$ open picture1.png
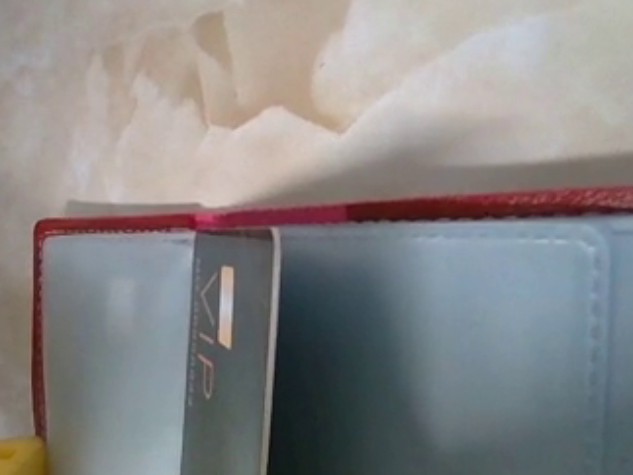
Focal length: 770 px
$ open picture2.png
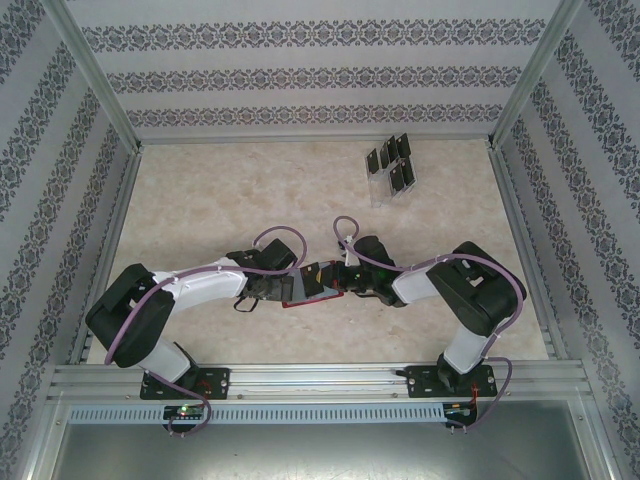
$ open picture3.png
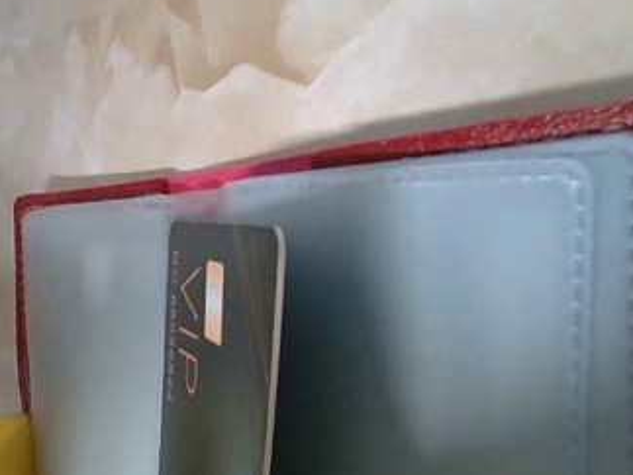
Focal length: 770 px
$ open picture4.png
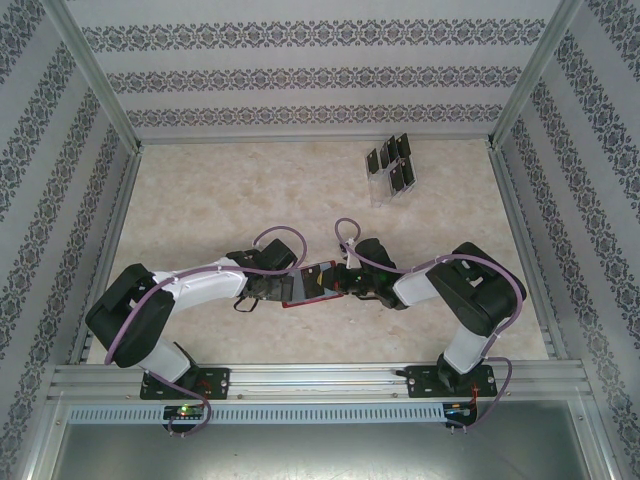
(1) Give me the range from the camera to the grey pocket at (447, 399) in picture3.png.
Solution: around 8.7 cm
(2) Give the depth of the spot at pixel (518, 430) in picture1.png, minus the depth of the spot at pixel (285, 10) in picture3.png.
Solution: -3.4 cm
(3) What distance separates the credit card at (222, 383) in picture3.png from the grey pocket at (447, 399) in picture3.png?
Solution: around 3.1 cm
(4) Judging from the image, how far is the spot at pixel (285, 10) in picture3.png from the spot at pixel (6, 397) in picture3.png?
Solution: around 13.4 cm
